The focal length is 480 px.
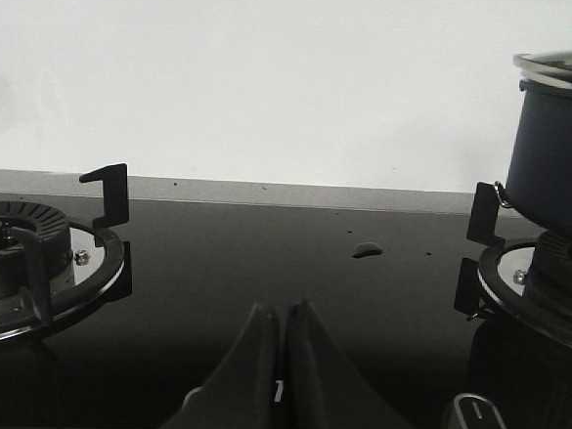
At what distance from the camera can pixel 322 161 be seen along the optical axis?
1.863 ft

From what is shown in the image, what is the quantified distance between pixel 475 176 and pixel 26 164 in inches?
20.72

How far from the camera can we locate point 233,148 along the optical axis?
55.8 cm

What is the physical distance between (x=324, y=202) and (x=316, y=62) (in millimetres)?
156

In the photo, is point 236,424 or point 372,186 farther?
point 372,186

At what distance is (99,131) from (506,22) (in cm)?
46.4

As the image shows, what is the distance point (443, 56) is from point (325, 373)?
519 millimetres

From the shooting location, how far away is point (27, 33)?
1.650 feet

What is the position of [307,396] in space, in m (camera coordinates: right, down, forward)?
(0.003, 0.028, 0.077)

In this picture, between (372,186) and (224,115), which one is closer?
(224,115)

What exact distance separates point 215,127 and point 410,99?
0.733 feet

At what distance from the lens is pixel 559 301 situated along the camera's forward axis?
31.1cm

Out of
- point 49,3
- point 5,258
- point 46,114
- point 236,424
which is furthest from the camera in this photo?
point 46,114

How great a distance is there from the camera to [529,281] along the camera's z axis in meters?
0.337

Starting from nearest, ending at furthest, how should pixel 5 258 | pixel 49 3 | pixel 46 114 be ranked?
pixel 5 258 → pixel 49 3 → pixel 46 114

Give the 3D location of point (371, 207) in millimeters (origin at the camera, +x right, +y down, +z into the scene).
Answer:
(91, -7, 514)

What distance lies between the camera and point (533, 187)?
303mm

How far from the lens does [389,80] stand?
537mm

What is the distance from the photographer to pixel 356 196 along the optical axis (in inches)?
21.57

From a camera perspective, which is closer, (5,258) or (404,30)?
(5,258)

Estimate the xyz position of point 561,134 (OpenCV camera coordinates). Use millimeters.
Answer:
(158, -46, 278)

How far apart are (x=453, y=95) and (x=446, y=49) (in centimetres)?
5.1

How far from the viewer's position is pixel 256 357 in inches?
3.39
